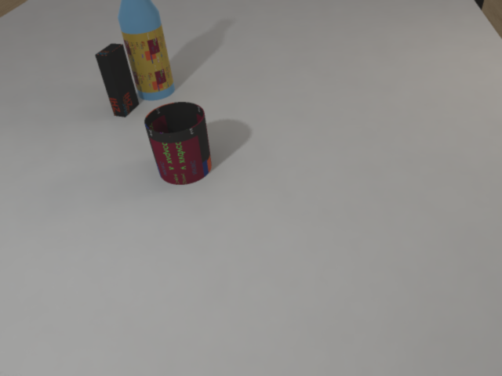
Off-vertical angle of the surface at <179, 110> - 1°
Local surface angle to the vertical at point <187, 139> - 1°
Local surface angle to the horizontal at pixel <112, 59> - 89°
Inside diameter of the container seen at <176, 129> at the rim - 7.3 centimeters
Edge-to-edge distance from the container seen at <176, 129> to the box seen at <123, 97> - 14.9 centimeters
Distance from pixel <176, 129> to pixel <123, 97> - 15.9 centimeters
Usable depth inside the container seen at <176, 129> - 7.7 centimeters
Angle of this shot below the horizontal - 40°
